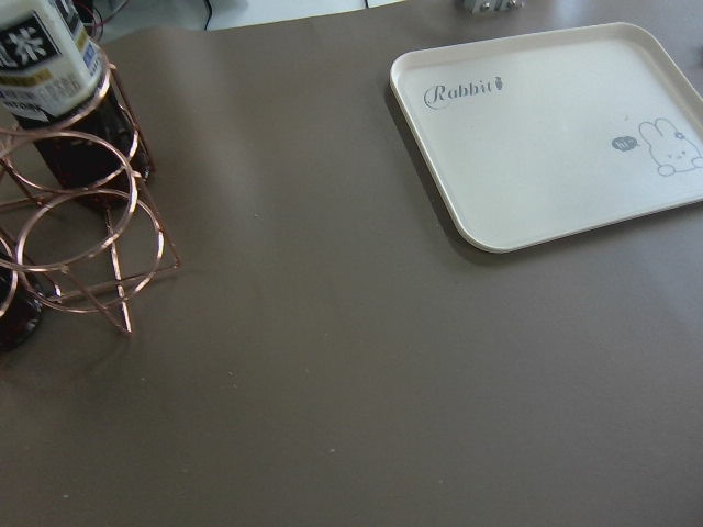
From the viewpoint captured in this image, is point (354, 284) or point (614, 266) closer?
point (354, 284)

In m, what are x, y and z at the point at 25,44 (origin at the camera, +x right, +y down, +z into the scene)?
(-0.165, -0.113, 0.257)

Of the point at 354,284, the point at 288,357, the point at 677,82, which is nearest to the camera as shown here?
the point at 288,357

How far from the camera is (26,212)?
0.39 meters

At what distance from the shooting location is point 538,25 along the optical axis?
0.55 meters

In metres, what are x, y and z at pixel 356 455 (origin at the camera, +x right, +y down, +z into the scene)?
(0.003, 0.127, 0.341)

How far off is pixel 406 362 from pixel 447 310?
0.05 metres

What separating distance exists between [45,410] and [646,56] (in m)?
0.64

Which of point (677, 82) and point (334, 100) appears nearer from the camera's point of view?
point (334, 100)

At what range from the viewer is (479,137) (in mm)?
470

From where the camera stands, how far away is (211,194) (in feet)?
1.37

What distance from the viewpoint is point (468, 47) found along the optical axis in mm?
513

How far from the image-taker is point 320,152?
0.45 metres

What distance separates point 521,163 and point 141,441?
1.248 ft

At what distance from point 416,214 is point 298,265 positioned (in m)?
0.11

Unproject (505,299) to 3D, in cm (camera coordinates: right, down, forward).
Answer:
(12.2, 2.6, 40.3)

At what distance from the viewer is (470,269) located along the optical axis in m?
0.41

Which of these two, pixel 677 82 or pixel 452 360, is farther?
pixel 677 82

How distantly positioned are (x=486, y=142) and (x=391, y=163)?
0.09 metres

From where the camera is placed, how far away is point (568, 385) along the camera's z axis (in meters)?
0.38

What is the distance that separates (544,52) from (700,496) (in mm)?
425

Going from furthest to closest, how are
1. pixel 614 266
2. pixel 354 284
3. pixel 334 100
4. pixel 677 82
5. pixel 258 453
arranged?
pixel 677 82 > pixel 334 100 > pixel 614 266 > pixel 354 284 > pixel 258 453

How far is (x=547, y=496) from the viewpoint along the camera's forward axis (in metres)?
0.34
